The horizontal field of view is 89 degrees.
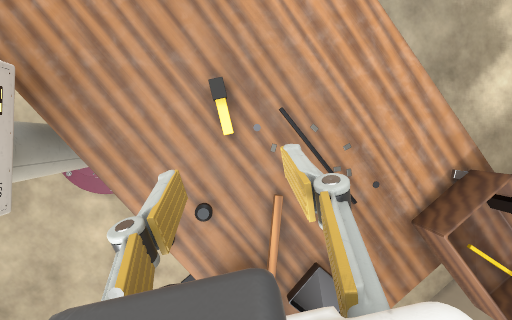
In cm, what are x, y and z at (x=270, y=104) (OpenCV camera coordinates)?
(3.8, -14.7, 69.6)

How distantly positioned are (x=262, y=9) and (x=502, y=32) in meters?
1.691

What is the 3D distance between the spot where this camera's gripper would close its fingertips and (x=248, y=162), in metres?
0.531

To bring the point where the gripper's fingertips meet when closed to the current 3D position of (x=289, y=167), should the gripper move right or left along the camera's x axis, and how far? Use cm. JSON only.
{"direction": "right", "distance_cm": 3.5}

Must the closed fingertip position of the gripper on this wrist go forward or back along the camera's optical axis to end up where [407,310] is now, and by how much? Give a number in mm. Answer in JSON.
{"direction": "back", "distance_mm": 124}

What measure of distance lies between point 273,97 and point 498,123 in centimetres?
165.6

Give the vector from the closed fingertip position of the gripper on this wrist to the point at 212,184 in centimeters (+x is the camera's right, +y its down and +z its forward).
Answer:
(-10.0, 4.9, 52.4)

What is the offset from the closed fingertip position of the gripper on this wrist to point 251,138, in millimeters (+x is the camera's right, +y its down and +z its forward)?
(3, -73, 526)

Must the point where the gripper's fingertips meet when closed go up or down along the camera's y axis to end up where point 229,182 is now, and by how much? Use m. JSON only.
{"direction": "down", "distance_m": 0.044}

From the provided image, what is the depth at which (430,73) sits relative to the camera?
1499 millimetres

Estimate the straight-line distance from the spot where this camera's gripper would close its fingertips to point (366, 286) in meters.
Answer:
0.107

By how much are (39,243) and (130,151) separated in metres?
1.120

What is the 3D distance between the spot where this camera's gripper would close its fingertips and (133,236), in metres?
0.070

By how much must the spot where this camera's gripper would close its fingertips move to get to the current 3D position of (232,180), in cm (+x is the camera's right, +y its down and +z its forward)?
(-4.8, 3.9, 52.9)

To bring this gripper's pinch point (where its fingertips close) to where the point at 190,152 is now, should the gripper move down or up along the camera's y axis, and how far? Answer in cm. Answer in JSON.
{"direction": "up", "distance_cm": 3.5}

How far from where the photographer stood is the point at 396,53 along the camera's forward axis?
2.375ft

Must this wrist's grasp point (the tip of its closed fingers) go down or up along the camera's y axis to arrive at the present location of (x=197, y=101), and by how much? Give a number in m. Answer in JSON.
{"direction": "up", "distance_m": 0.165}

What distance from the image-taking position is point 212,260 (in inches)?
28.04

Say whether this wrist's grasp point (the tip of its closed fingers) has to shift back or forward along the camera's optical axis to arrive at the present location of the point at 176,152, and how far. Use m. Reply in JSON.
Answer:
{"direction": "forward", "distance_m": 0.507}

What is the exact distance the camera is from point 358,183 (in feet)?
2.434
